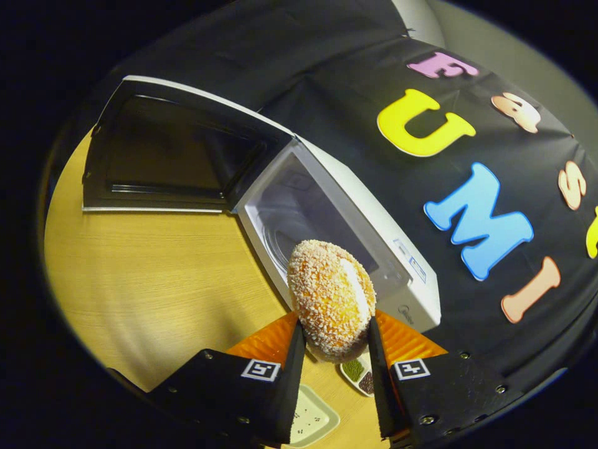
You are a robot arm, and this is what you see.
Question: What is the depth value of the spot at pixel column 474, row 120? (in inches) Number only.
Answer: 15.6

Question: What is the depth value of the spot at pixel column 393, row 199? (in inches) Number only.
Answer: 22.7

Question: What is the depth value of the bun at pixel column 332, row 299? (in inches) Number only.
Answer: 4.5

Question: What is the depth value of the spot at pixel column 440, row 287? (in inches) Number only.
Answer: 18.8

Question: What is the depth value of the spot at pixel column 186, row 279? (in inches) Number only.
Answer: 10.7

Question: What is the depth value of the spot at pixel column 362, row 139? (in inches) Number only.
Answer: 24.4

